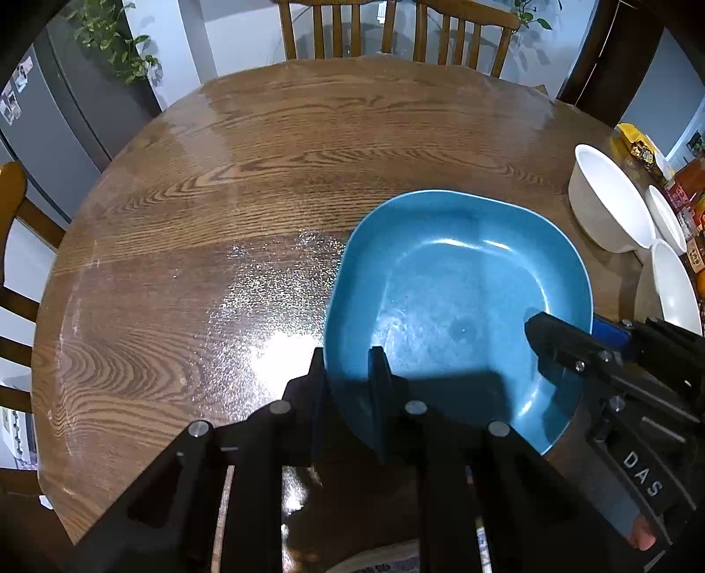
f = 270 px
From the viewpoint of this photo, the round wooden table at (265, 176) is 18.5 cm away.
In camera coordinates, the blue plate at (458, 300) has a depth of 13.6 cm.
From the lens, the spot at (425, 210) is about 14.3 cm away.
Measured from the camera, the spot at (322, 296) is 14.8 cm away.
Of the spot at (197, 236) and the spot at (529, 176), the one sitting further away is the spot at (529, 176).
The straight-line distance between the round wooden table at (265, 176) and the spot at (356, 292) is 12.1 cm.
